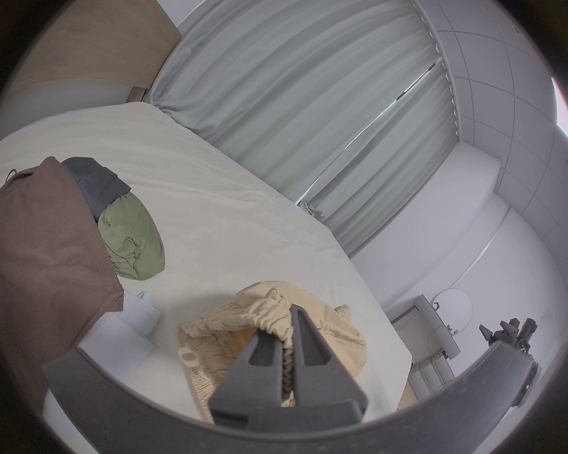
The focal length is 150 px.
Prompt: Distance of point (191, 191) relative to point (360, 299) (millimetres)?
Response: Somewhere around 910 millimetres.

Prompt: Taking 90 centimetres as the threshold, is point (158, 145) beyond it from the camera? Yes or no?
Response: no

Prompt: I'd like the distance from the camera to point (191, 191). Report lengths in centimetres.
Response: Somewhere near 40 centimetres.

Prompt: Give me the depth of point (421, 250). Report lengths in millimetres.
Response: Around 1544 millimetres.

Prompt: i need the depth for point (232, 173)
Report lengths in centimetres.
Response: Its depth is about 77 centimetres.

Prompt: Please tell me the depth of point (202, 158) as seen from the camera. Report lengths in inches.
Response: Around 25 inches.

